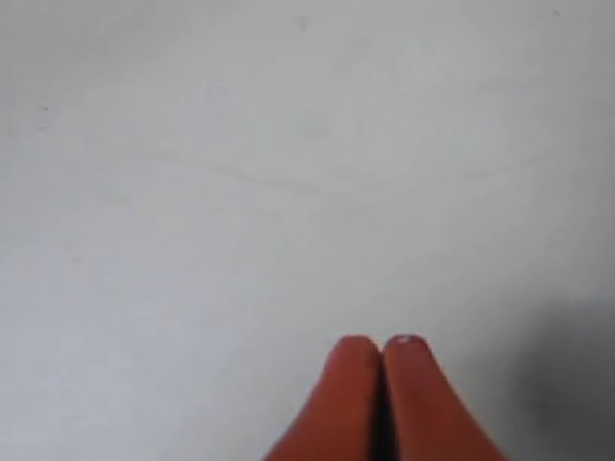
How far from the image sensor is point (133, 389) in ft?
0.58

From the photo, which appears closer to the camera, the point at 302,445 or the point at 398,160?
the point at 302,445

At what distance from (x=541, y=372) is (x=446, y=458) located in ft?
0.30

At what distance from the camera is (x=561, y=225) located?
168 mm

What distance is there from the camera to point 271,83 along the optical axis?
0.605 feet

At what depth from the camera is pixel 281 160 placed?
181 millimetres

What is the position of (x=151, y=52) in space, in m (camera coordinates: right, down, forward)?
(-0.039, -0.045, 0.190)

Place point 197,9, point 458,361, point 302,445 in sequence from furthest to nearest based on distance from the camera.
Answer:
point 197,9
point 458,361
point 302,445

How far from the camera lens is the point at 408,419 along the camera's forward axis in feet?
0.29

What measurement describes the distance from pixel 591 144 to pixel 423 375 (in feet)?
0.31

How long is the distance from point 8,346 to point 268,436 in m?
0.06

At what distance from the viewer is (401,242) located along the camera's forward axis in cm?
17.3

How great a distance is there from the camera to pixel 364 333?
0.17m

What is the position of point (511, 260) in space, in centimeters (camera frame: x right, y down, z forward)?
(4.7, 0.7, 16.9)

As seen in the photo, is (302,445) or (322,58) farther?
(322,58)

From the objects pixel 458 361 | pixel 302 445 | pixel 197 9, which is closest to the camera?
pixel 302 445

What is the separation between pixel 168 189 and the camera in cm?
18.3

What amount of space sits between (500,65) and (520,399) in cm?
7.9

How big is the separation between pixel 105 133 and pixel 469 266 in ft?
0.31

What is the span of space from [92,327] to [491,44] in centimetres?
11.6

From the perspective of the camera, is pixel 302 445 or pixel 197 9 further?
pixel 197 9

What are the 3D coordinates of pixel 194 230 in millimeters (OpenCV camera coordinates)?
(-27, 0, 181)

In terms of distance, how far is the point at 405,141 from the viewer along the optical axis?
0.18 metres
